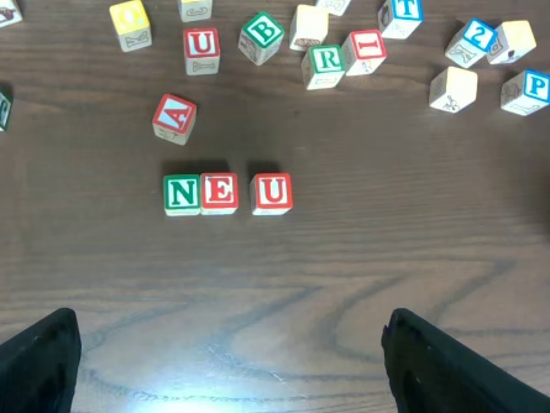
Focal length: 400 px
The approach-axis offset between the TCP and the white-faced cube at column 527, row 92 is 31.6 cm.
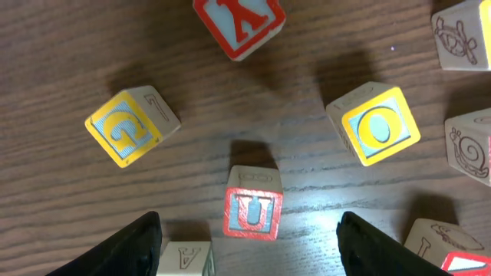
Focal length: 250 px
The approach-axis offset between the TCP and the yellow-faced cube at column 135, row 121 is 4.2 cm.
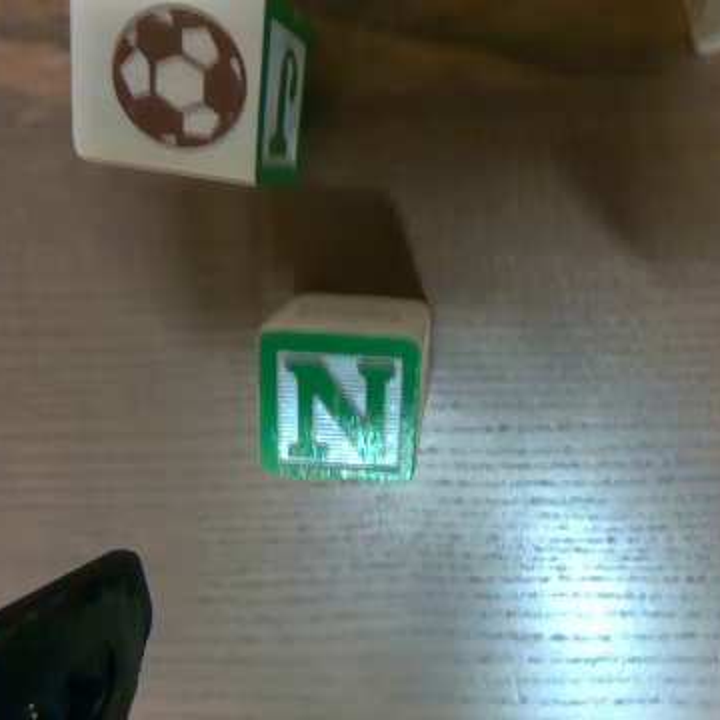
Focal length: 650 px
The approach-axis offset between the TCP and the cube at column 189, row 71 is 4.1 cm.
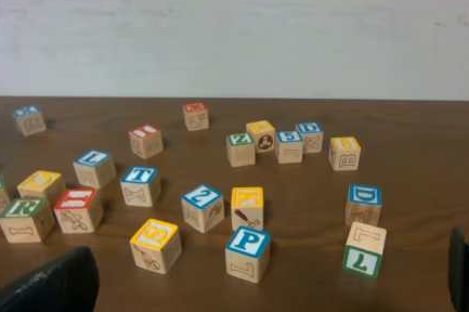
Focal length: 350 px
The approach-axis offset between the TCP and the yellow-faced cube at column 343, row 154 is 31.6 cm.
